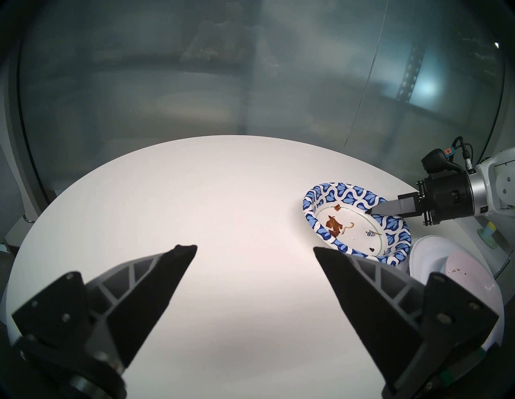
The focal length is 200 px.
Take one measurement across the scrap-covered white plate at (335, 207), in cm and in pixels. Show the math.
Real size: about 18.5 cm
Edges: (302, 207), (410, 235)
Size in pixels = sqrt((410 - 302)^2 + (235 - 207)^2) = 112 px
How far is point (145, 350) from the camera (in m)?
0.15
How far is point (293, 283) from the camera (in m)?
0.24
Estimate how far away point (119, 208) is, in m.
0.30
